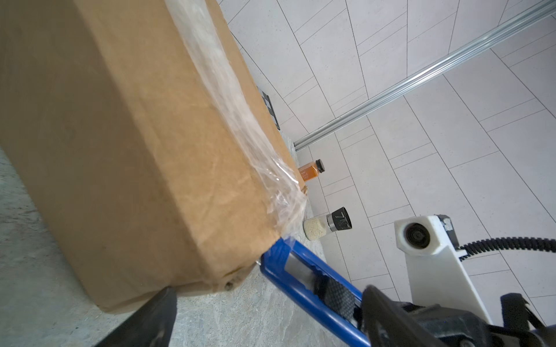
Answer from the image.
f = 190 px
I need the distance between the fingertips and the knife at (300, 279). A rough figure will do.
0.02 m.
